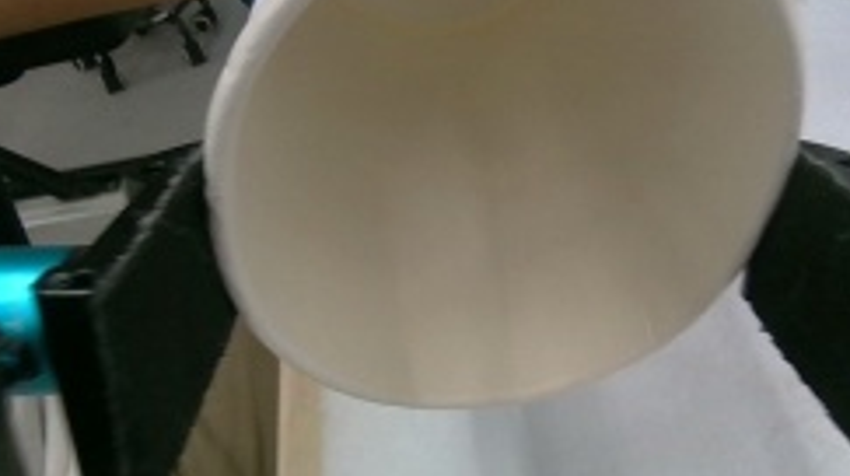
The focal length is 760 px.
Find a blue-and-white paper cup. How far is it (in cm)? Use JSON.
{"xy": [501, 120], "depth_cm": 13.7}
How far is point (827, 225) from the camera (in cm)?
9.1
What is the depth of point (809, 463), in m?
0.192
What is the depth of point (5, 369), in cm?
7.5
